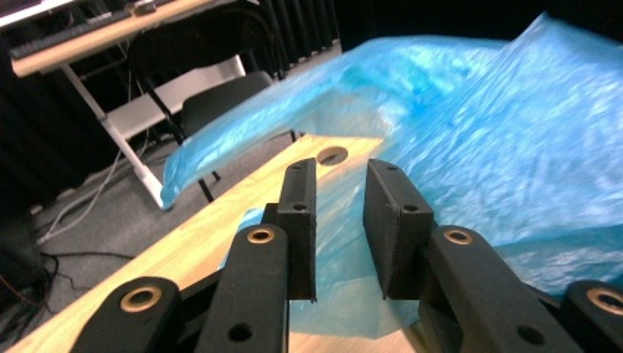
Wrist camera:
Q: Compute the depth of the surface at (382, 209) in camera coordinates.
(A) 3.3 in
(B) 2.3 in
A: A
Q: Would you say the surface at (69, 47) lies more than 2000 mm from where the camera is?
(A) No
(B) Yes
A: A
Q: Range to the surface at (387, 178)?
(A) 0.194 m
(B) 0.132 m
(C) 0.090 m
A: C
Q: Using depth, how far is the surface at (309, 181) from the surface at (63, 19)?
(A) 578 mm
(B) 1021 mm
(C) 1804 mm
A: C
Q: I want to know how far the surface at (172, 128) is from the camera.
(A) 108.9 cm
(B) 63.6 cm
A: A
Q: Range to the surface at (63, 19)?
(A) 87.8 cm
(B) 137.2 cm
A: B
